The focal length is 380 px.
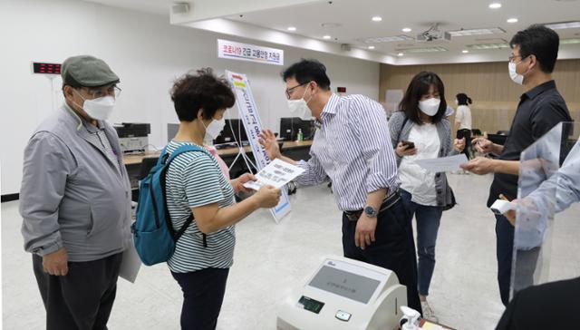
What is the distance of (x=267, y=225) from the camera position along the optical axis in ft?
14.8

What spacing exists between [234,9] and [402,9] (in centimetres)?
284

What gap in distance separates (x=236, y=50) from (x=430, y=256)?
222 inches

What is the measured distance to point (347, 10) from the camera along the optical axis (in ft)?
22.0

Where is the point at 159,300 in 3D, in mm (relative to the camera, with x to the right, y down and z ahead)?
(-934, 967, 2744)

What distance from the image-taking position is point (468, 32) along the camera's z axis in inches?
328

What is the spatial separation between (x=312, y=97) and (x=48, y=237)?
121 centimetres

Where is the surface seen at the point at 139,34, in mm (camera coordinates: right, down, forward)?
(-2647, -2281, 6746)

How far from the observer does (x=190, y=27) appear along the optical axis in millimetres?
7539

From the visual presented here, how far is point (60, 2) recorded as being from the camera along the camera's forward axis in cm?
575

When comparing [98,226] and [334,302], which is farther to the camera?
[98,226]

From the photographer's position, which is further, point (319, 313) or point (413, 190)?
point (413, 190)

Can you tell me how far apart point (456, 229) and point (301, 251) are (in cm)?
190

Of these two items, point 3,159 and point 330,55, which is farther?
point 330,55

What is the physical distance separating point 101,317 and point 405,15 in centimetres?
685

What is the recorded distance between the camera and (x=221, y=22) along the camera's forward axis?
287 inches

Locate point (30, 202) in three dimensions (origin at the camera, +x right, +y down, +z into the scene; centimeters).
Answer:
(-95, 14, 141)

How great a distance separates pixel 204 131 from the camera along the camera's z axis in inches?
58.8

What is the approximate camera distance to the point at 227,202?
4.71 feet

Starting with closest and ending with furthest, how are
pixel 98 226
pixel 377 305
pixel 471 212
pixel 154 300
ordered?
pixel 377 305, pixel 98 226, pixel 154 300, pixel 471 212

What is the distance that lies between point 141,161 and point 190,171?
3.36 m

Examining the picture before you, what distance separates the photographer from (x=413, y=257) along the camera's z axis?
1789 millimetres

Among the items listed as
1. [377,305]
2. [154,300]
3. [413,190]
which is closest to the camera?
[377,305]
